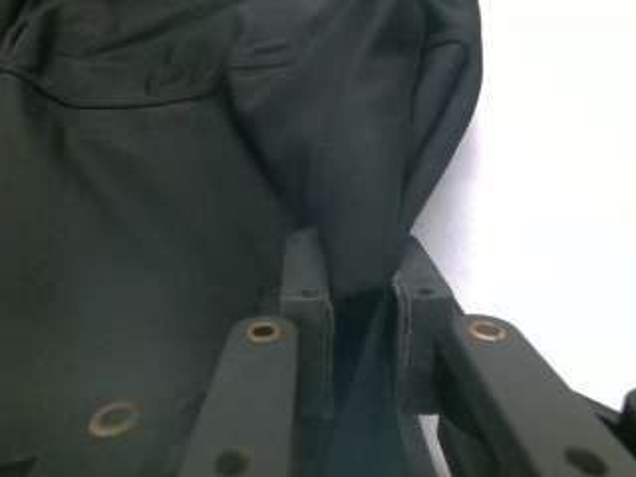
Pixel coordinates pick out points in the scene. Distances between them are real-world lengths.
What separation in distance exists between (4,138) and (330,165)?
16.7 cm

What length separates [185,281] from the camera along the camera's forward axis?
148 mm

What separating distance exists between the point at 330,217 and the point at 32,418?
11.3cm

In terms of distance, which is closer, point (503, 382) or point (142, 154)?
point (503, 382)

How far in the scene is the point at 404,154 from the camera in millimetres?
93

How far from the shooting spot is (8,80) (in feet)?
0.648

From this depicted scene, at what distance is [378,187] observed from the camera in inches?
3.53

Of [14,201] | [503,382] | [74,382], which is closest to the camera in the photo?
[503,382]

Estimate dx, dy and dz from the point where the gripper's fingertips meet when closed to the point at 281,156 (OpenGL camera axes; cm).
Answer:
(-1.9, 3.5, -3.8)

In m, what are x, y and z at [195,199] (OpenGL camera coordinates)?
(-0.046, 0.015, -0.162)

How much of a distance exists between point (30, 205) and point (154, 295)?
0.069 m

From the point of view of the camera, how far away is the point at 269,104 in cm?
15.9

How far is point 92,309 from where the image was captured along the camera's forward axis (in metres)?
0.146

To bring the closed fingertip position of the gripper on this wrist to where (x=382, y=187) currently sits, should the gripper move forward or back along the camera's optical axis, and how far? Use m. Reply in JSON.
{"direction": "back", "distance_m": 0.023}

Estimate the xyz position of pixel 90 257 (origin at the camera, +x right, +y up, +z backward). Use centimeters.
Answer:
(-8.4, -0.7, -15.7)

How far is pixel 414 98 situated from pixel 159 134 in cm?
11.3

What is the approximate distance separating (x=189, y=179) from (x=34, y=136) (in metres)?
0.080

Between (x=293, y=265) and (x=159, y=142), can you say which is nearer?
(x=293, y=265)

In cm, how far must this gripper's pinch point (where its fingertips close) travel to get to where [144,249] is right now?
8.2

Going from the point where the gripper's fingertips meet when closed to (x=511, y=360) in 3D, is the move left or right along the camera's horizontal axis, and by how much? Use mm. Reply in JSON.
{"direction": "right", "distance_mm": 21}

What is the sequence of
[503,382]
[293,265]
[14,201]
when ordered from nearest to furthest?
[503,382], [293,265], [14,201]

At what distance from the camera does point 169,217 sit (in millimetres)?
160

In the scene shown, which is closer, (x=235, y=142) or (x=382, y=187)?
(x=382, y=187)

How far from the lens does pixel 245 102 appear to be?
166 mm

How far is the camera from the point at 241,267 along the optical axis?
14.7 centimetres

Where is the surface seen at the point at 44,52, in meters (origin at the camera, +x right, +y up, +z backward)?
(-0.135, 0.092, -0.209)
